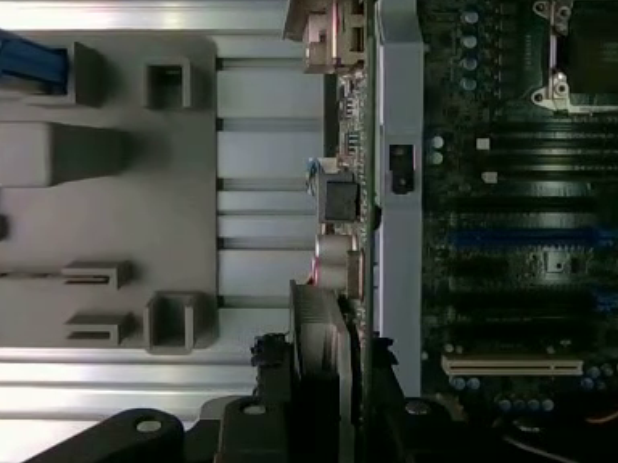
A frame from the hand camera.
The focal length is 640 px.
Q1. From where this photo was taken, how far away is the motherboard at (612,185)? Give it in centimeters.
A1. 40.5

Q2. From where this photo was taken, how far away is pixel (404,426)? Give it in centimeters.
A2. 10.8

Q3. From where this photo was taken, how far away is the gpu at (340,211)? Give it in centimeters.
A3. 14.7

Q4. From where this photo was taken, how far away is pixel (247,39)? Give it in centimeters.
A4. 40.8

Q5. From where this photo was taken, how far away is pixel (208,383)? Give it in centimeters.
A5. 44.0

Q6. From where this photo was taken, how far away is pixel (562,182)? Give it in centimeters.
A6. 40.4

